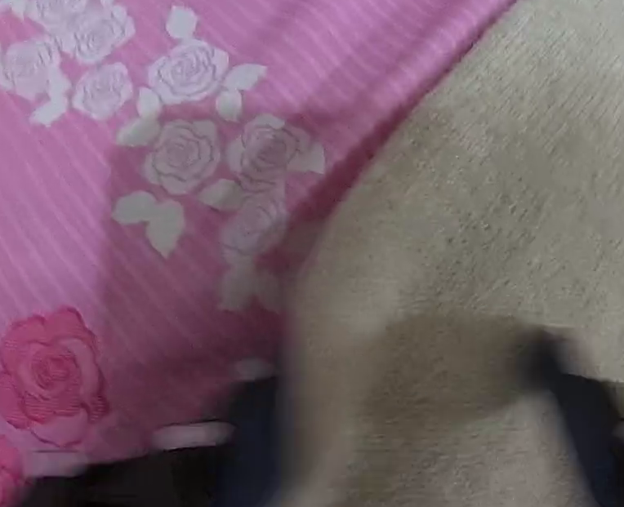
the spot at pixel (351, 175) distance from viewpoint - 13.4 centimeters
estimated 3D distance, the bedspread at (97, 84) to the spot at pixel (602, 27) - 18.1 centimeters
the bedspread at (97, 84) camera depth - 13.8 centimeters
